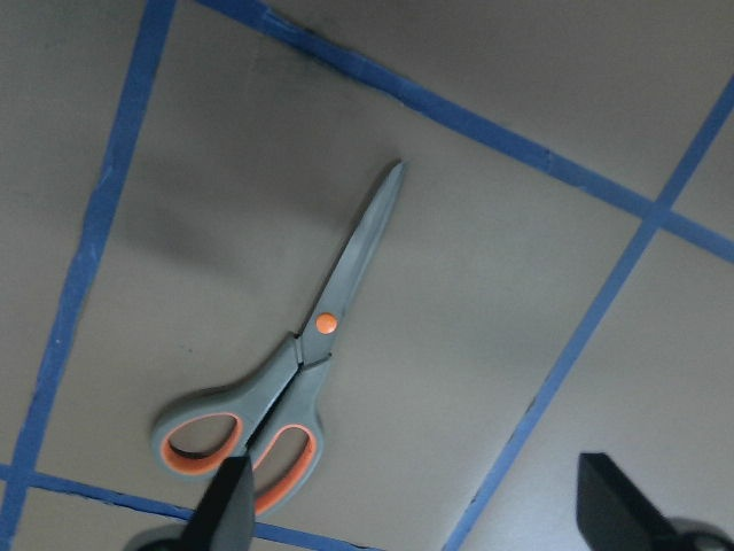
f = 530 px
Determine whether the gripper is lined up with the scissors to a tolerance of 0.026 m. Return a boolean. false
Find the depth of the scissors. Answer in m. 0.257
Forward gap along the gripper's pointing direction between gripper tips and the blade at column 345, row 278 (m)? 0.090
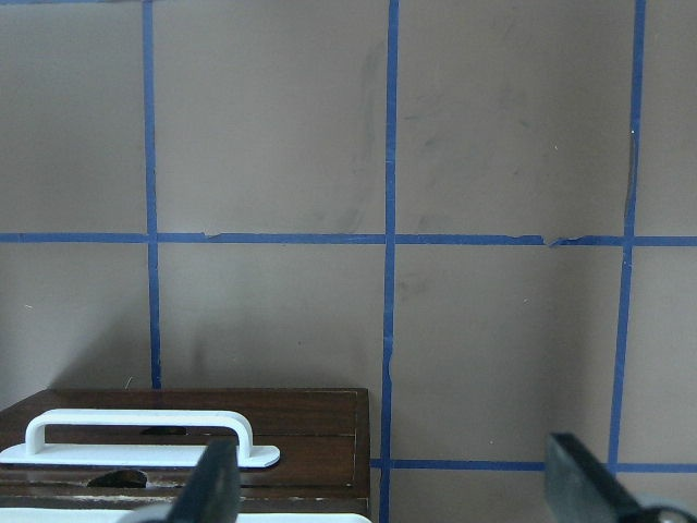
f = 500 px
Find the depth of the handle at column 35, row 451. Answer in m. 0.375
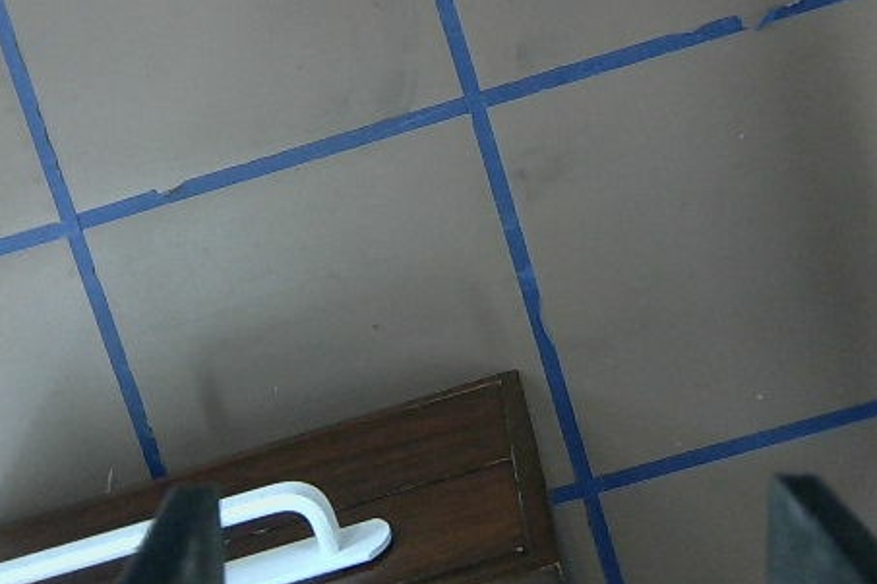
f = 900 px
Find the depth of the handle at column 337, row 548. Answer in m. 0.366
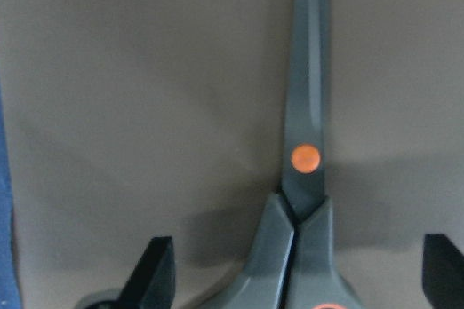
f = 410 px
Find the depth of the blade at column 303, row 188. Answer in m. 0.146
